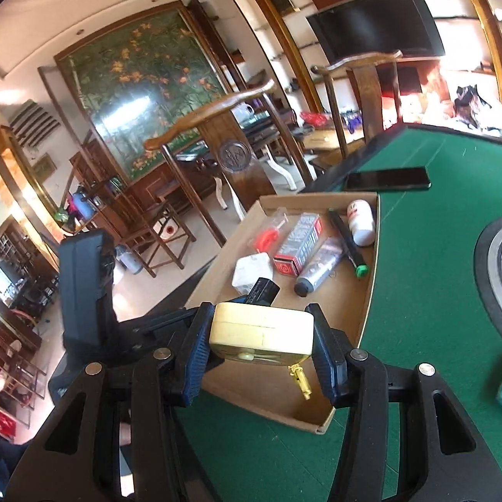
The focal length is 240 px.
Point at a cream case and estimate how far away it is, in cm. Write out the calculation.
Pixel: (262, 332)
Opposite edges: (211, 328), (313, 341)
Apparent size = √((313 − 211)² + (341 − 328)²) = 103 px
Real size ≈ 4.3 cm
Distance = focal length × real size / apparent size = 240 × 4.3 / 103 = 10.0 cm
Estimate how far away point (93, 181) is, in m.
2.352
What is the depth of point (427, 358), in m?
0.158
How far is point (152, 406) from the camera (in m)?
0.052
